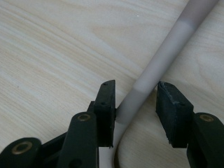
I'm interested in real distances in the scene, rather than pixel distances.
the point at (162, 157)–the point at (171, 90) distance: 6.0 cm.
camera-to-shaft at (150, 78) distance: 9.0 cm.
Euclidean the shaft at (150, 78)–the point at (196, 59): 4.7 cm.
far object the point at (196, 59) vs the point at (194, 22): The point at (196, 59).
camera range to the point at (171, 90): 8.2 cm.
